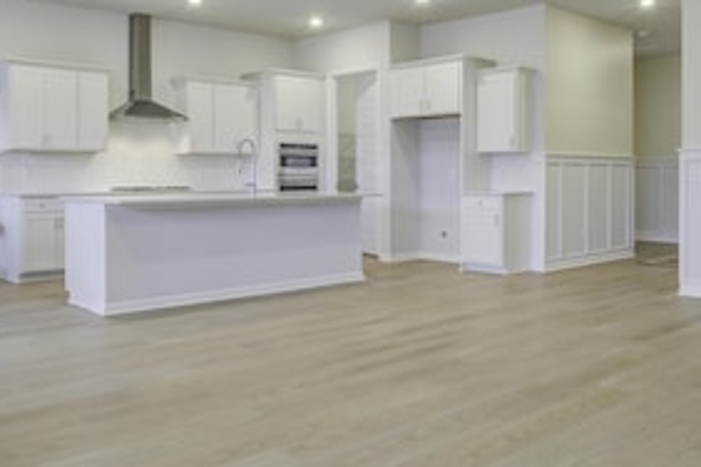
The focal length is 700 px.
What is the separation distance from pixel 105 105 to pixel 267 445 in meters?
5.65

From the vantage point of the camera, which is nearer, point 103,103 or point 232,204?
point 232,204

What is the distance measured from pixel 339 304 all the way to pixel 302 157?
3.62 m

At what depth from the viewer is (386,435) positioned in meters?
2.86

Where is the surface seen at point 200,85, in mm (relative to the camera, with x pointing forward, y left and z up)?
(8155, 1843, 1804)

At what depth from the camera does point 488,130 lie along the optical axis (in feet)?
25.8

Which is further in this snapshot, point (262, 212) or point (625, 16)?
point (625, 16)

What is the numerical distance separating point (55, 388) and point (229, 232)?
2556mm

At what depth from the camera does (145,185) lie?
8.14 m

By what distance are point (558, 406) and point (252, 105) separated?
6.34m

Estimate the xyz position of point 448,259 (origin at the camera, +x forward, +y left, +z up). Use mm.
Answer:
(8748, -1159, -288)

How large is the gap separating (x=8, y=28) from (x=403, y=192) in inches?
195

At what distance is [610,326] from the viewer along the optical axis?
4.97 m

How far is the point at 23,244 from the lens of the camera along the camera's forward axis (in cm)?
666

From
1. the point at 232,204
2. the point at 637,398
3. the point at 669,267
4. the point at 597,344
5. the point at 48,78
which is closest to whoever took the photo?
the point at 637,398

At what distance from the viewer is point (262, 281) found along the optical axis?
598 centimetres

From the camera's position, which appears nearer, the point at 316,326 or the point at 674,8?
the point at 316,326

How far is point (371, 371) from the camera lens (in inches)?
148

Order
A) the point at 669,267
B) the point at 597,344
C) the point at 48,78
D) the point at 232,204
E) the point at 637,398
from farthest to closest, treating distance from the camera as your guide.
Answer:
the point at 669,267 → the point at 48,78 → the point at 232,204 → the point at 597,344 → the point at 637,398

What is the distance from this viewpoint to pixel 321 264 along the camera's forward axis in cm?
653

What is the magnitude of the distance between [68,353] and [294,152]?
5215mm

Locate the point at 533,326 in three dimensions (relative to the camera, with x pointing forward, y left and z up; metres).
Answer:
(4.92, -1.21, -0.61)

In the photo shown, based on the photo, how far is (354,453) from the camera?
2.68 meters
